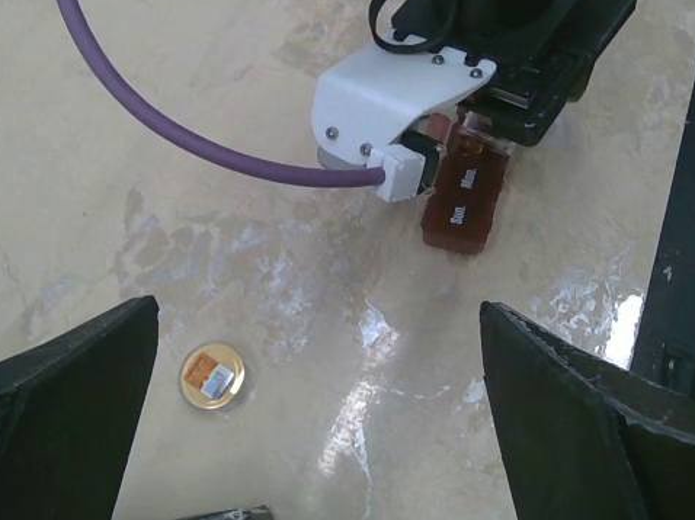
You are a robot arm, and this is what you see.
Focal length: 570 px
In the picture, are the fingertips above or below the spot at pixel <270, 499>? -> The fingertips appear above the spot at pixel <270, 499> in the picture.
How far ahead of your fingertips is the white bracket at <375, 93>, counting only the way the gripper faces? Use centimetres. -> 11.6 cm or so.
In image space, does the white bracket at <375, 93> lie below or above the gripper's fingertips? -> In the 2D image, the white bracket at <375, 93> is above the gripper's fingertips.
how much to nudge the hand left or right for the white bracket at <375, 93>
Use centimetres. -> Close to 2.1 cm right.
